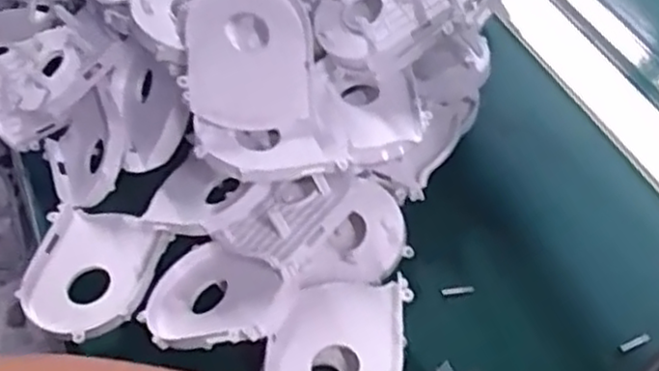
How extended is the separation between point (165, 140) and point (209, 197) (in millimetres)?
44

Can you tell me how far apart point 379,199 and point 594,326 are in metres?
0.134

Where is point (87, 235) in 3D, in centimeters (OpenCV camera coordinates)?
(-13.8, 2.8, 43.2)

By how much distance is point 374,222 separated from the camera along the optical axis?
403 mm

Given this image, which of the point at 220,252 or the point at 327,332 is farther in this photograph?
the point at 220,252

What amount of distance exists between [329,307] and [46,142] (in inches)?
9.23

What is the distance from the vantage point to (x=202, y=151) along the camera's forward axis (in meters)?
0.368

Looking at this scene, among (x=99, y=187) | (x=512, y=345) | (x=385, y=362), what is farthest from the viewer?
(x=99, y=187)

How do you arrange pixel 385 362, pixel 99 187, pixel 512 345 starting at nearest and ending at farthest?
pixel 385 362 → pixel 512 345 → pixel 99 187

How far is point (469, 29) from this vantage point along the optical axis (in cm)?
40.6

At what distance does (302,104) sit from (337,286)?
0.098 metres

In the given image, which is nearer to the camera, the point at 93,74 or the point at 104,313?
the point at 104,313

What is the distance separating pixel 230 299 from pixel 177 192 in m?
0.075

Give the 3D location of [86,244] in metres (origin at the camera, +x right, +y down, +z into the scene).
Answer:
(-0.138, 0.034, 0.429)

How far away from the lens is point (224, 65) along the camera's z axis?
387 mm

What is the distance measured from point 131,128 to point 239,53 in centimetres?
9.3

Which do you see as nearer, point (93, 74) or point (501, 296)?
point (501, 296)

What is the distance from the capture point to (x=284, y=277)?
37.6cm

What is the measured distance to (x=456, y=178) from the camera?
41.9 cm

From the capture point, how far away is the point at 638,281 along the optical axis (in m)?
0.398

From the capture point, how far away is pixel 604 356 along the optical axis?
375 millimetres

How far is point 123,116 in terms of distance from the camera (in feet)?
1.444

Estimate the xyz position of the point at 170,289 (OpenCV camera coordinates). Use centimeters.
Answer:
(-8.7, 5.7, 41.2)
